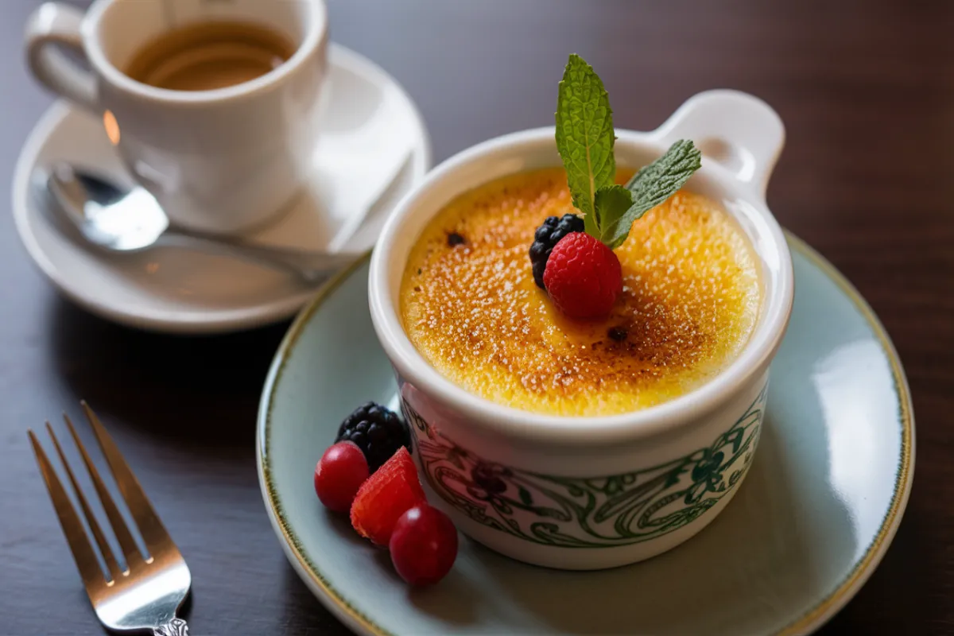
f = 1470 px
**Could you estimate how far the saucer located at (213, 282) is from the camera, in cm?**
Along the camera's viewing axis, the saucer located at (213, 282) is 40.9 centimeters out.

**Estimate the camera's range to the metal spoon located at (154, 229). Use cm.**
Seen from the camera, the metal spoon located at (154, 229) lies at a depth of 42.2 centimeters.

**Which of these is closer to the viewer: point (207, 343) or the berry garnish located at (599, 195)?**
Between point (207, 343) and the berry garnish located at (599, 195), the one that comes first in depth is the berry garnish located at (599, 195).

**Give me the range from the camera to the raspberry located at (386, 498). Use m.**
The distance between the lens and the raspberry located at (386, 498) is 0.311 meters.

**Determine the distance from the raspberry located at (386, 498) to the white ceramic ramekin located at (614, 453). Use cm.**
Measured in 3D, the distance from the raspberry located at (386, 498) to the white ceramic ramekin located at (614, 453) is 5.2 centimeters.

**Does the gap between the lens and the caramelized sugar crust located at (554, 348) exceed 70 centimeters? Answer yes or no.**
no

